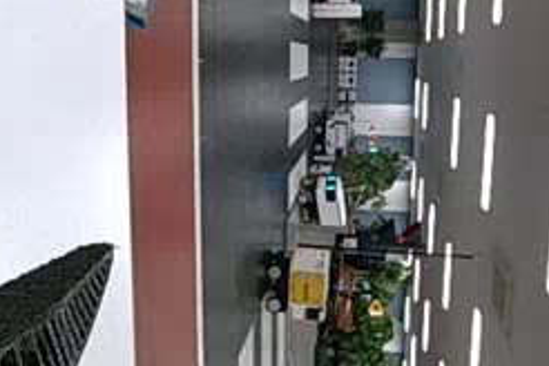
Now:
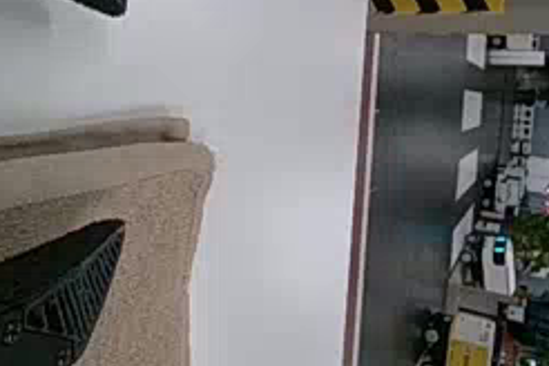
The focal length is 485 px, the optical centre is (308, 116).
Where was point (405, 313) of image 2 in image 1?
[247, 256]
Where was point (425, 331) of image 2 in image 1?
[268, 269]
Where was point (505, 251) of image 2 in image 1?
[335, 188]
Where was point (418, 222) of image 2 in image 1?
[253, 168]
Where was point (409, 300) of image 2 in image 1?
[250, 243]
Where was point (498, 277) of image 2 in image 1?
[331, 212]
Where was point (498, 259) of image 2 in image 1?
[330, 197]
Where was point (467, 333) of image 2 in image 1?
[305, 264]
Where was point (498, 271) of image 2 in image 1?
[331, 207]
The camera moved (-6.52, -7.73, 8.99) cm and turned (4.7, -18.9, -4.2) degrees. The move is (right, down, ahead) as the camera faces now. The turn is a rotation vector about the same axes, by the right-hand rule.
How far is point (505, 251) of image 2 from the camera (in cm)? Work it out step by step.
Same point in image 1: (335, 188)
Lens distortion: small
With the camera's turn undone = (335, 188) rotated by (-4.7, 18.9, 4.2) degrees = (499, 245)
Disparity in x = 499 − 505 = -6 px, too small to triangulate
Depth by eye ≈ 691.2 cm
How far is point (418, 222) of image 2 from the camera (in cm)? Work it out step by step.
Same point in image 1: (253, 168)
Lens distortion: small
With the camera's turn undone = (253, 168) rotated by (-4.7, 18.9, 4.2) degrees = (410, 212)
Disparity in y = 212 − 222 = -10 px
Pixels from centre = 212 − 116 = 96 px
Depth = (focal length × move down − pixels from centre × move ahead) ÷ disparity = (485 × (-7.73) − 96 × 8.99) ÷ (-10) = (-3749.05 − 863.04) ÷ (-10) = -4612.09 ÷ (-10) = 461.2 cm
